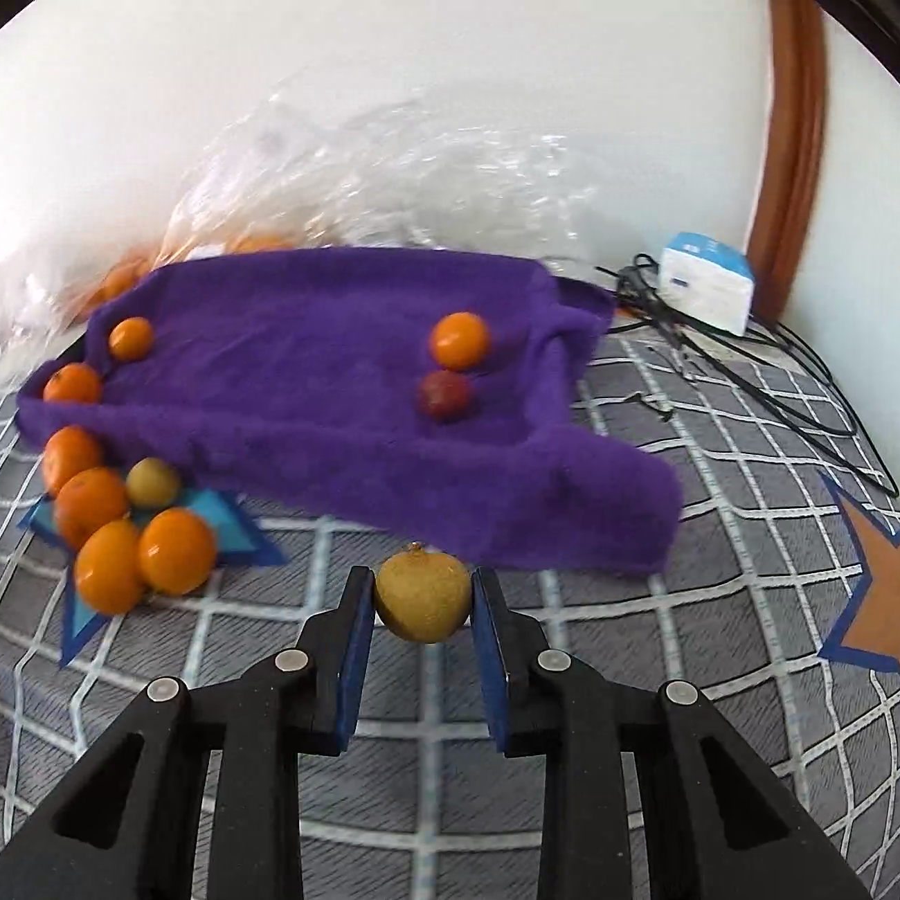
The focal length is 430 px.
- From the camera's point of view, is the orange located at (177, 554) or the grey checked cloth located at (419, 813) farther away?
- The orange.
- Could you tell me the width of the small red fruit located at (442, 392) (cm)?
- 2.5 cm.
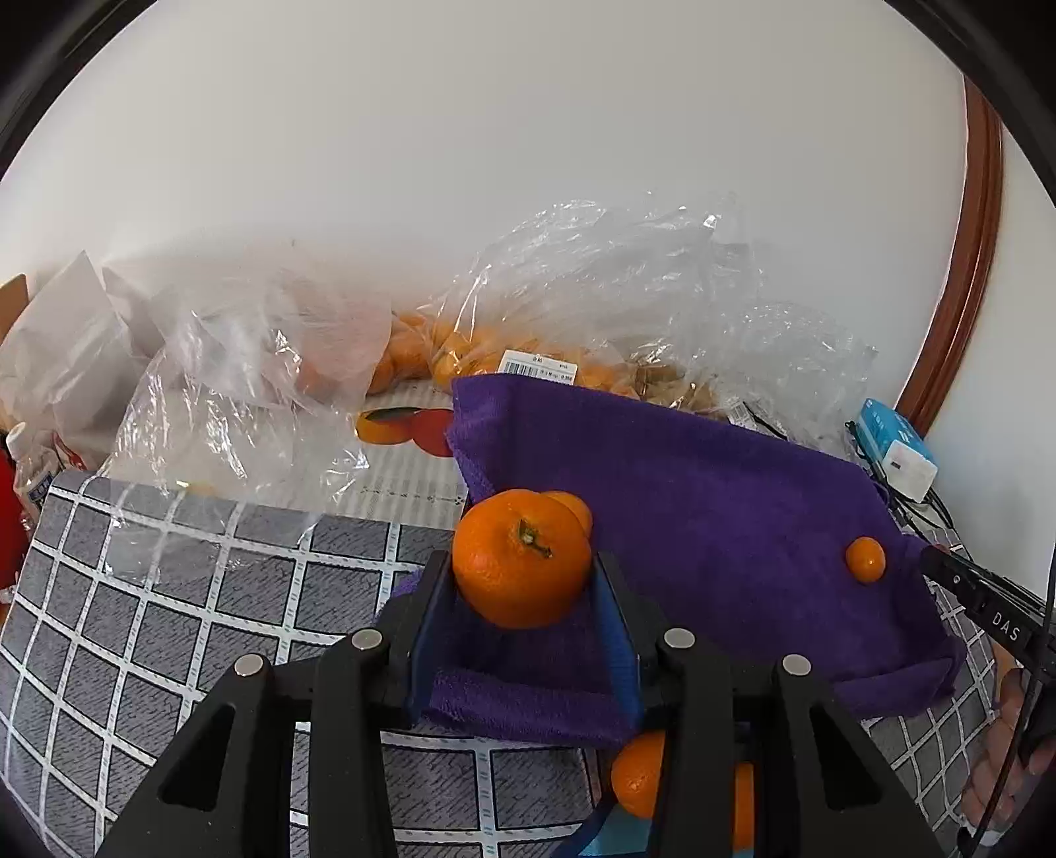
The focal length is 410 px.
- From the camera's point of view, is the purple towel located at (731, 525) or the small orange located at (519, 549) farther away?
- The purple towel.
- Could you tell me the width of the small orange located at (519, 549) (cm)?
- 3.8 cm.
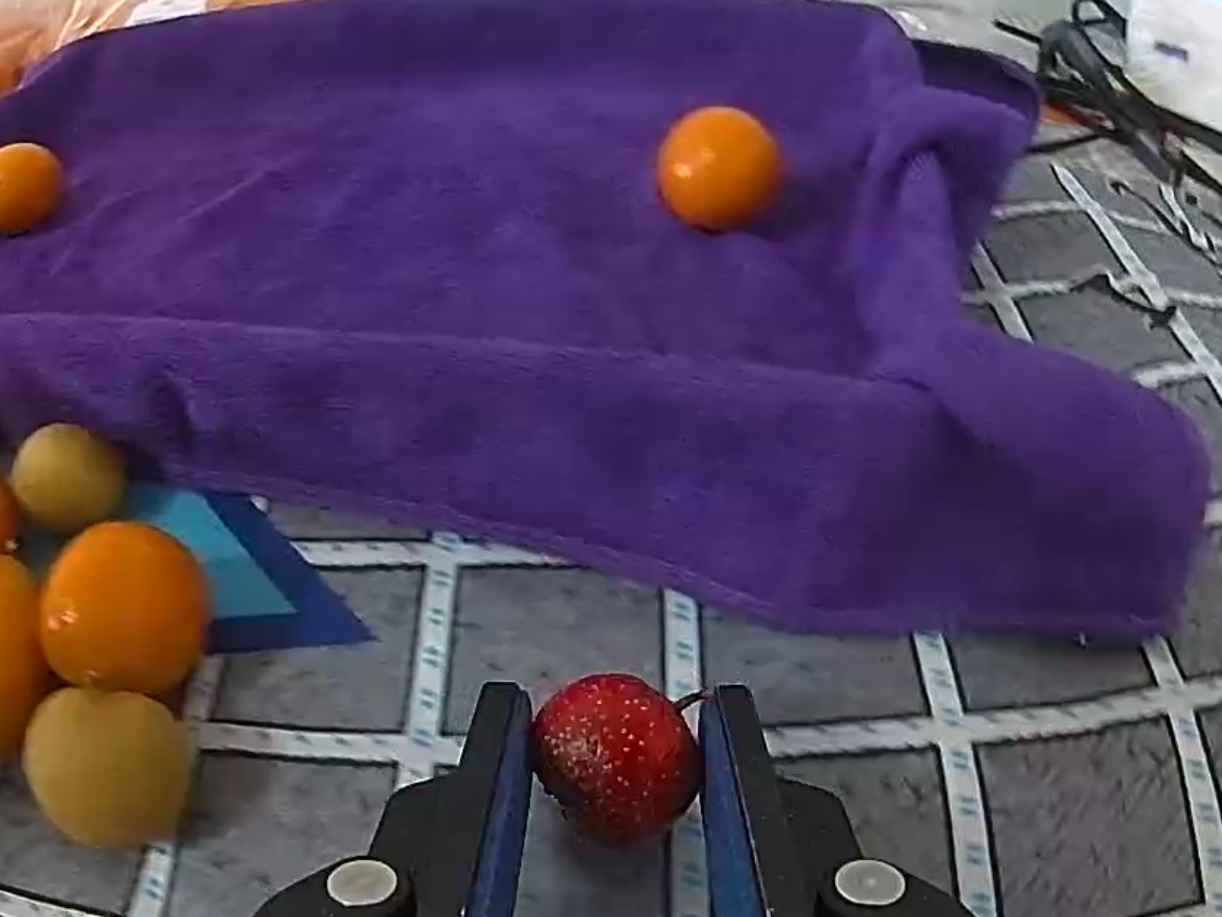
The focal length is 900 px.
- From the camera's point of view, is the purple towel located at (358, 250) or the red fruit located at (616, 757) farther away?
- The purple towel.
- Could you tell me the width of the red fruit located at (616, 757) (cm)?
- 1.9 cm.
